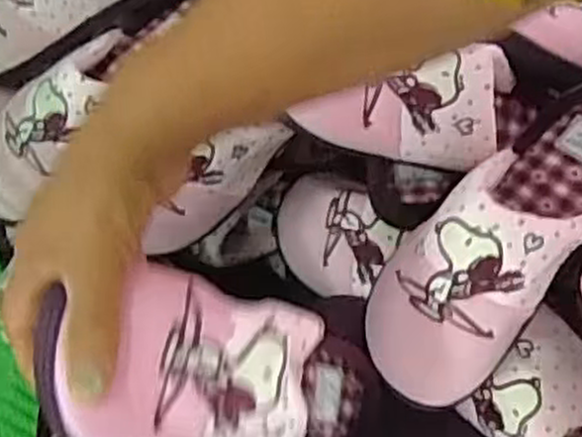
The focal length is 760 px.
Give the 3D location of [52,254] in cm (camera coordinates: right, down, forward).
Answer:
(-10.7, 1.6, 34.4)

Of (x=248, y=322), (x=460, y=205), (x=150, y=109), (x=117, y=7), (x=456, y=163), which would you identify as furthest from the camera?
(x=117, y=7)

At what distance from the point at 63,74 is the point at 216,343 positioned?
268 mm

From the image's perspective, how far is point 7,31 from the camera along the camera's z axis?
0.585 meters

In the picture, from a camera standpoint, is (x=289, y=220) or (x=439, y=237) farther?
(x=289, y=220)

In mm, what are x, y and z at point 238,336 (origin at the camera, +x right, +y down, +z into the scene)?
(-26, 58, 381)

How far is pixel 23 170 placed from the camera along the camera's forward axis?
573mm

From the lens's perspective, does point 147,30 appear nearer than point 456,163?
No

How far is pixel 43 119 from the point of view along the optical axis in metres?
0.559

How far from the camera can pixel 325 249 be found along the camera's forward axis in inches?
23.82

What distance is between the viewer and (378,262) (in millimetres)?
584

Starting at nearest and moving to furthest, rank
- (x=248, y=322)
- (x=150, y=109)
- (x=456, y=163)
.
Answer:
(x=150, y=109) < (x=248, y=322) < (x=456, y=163)

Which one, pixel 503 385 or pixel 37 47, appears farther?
pixel 37 47

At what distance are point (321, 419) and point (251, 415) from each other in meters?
0.107

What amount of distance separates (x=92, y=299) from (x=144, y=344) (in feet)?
0.133

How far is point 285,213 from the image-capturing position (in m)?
0.628

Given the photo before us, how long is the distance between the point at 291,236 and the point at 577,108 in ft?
0.789

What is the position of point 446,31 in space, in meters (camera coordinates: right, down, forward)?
(0.060, -0.072, 0.290)

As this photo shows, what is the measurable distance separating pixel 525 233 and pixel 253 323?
171mm

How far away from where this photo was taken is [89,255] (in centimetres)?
33.1

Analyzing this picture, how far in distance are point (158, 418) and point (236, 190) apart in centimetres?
21.3

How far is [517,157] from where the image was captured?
0.508 meters

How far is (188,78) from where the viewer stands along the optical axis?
0.301 m
